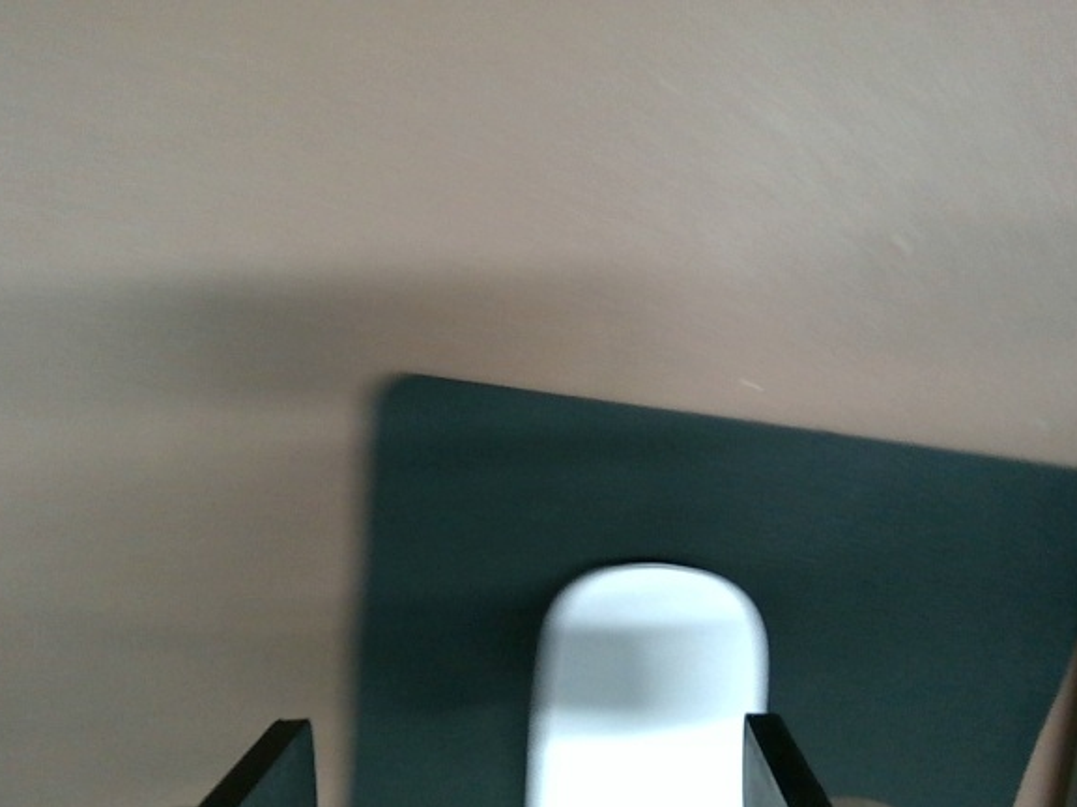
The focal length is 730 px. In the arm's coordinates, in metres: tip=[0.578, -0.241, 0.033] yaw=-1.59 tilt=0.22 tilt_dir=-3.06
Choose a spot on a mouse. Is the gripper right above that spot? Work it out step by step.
Mouse: at (653, 649)
Where the gripper would land: (537, 630)
Offset right in the image: about 0.030 m
Offset up in the image: about 0.006 m (as if seen from straight overhead; perspective puts the point's pixel below the landing spot)
Image right, in the arm's axes = (cos(yaw), sin(yaw)) = (cos(-1.59), sin(-1.59)) = (-0.019, -1.000)
Image up, in the arm's axes = (-sin(yaw), cos(yaw)) = (1.000, -0.019)
Move = offset right * image right + offset up * image up = 0.030 * (-0.019, -1.000) + 0.006 * (1.000, -0.019) = (0.005, -0.030) m
Target = tip + move = (0.578, -0.241) + (0.005, -0.030) = (0.583, -0.271) m
Distance to move = sqrt(0.005^2 + (-0.030)^2) = 0.030 m
Lined up (within 0.02 m)? 0.030 >= 0.02, so no
